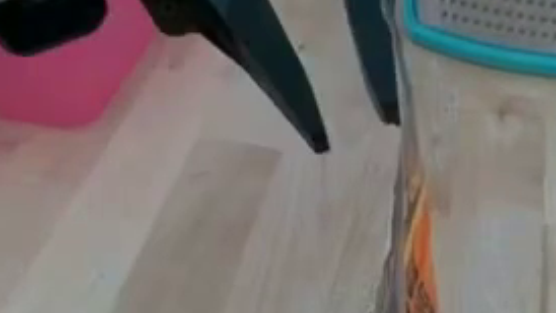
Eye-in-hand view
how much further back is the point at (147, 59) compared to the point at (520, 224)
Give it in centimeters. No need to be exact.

10 cm

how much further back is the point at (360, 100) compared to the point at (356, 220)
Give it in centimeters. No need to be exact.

6 cm

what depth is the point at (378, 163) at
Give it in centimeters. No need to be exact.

35 cm

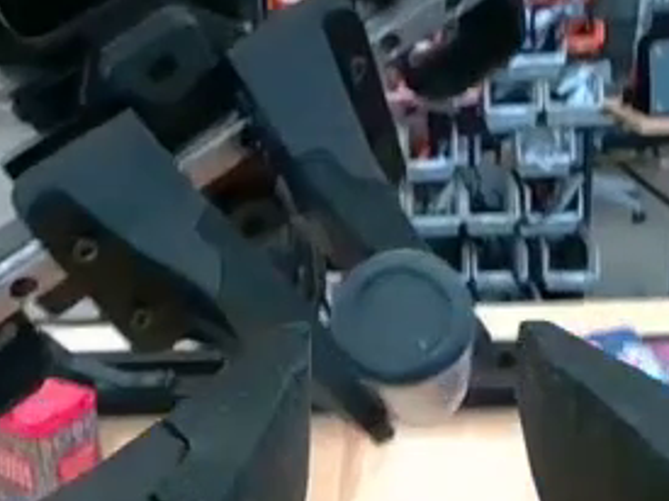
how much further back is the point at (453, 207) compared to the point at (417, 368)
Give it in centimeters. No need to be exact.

207 cm

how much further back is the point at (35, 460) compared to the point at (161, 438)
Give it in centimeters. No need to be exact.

35 cm

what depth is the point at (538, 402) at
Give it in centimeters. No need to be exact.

10 cm

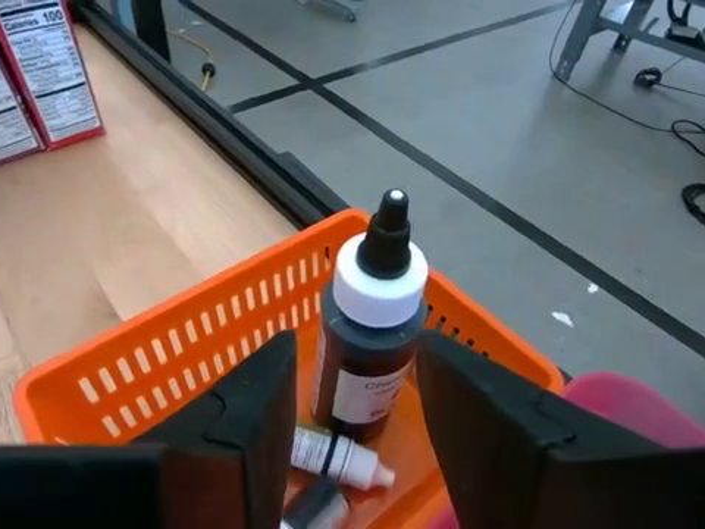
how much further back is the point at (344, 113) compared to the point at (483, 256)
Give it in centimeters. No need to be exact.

50 cm

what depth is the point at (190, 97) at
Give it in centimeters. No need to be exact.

35 cm

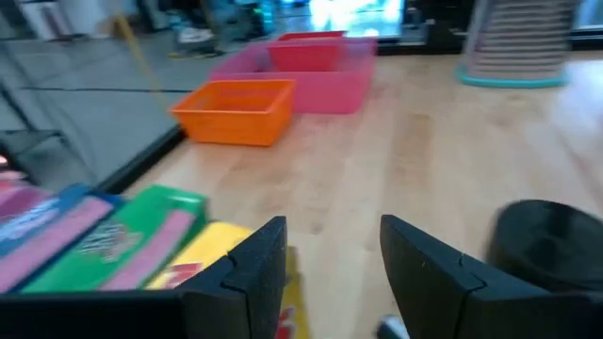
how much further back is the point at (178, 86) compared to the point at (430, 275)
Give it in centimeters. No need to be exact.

306 cm

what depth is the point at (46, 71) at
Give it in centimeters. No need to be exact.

404 cm

